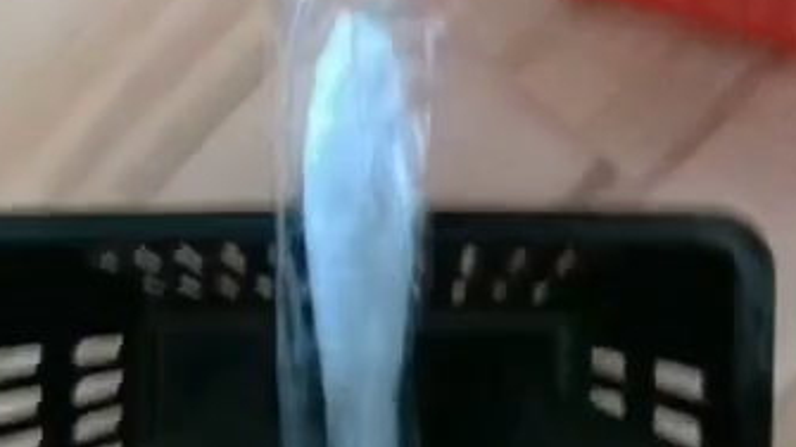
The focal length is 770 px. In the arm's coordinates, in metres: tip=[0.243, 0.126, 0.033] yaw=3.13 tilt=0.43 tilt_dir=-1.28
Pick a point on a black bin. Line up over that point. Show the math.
Black bin: at (198, 372)
Going straight down, the gripper lands at: (394, 419)
Offset right in the image ≈ -0.041 m
Offset up in the image ≈ 0.006 m
Image right, in the arm's axes = (cos(yaw), sin(yaw)) = (cos(3.13), sin(3.13)) = (-1.000, 0.012)
Image up, in the arm's axes = (-sin(yaw), cos(yaw)) = (-0.012, -1.000)
Move = offset right × image right + offset up × image up = -0.041 × (-1.000, 0.012) + 0.006 × (-0.012, -1.000) = (0.041, -0.006) m
Target = tip + move = (0.243, 0.126) + (0.041, -0.006) = (0.284, 0.120) m
Length of the move = √(0.041² + (-0.006)²) = 0.041 m
Already lined up (within 0.02 m)? 0.041 ≥ 0.02, so no
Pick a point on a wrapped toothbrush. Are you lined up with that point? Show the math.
Wrapped toothbrush: at (352, 208)
Going straight down, the gripper lands at: (394, 419)
Offset right in the image ≈ -0.003 m
Offset up in the image ≈ 0.028 m
Image right, in the arm's axes = (cos(yaw), sin(yaw)) = (cos(3.13), sin(3.13)) = (-1.000, 0.012)
Image up, in the arm's axes = (-sin(yaw), cos(yaw)) = (-0.012, -1.000)
Move = offset right × image right + offset up × image up = -0.003 × (-1.000, 0.012) + 0.028 × (-0.012, -1.000) = (0.003, -0.028) m
Target = tip + move = (0.243, 0.126) + (0.003, -0.028) = (0.246, 0.098) m
Length of the move = √(0.003² + (-0.028)²) = 0.028 m
Lined up (within 0.02 m)? 0.028 ≥ 0.02, so no
